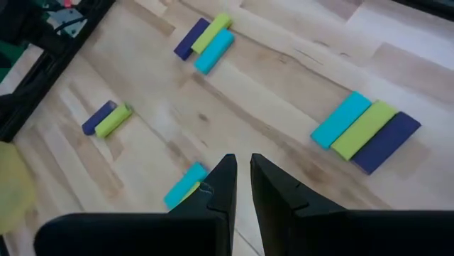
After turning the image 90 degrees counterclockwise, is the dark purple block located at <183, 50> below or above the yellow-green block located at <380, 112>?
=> below
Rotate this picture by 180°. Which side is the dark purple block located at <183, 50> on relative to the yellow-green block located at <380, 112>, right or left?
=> right
